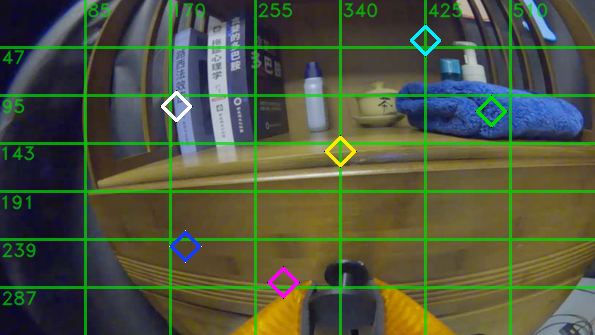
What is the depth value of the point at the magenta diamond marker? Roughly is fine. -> 15 cm.
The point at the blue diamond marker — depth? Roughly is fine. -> 16 cm.
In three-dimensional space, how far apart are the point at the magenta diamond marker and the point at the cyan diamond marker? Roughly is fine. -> 54 cm.
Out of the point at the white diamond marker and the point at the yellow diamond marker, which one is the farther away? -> The point at the white diamond marker.
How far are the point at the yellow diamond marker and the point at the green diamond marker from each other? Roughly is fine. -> 12 cm.
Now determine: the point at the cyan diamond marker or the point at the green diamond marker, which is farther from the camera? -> The point at the cyan diamond marker.
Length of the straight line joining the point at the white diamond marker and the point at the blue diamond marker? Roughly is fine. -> 27 cm.
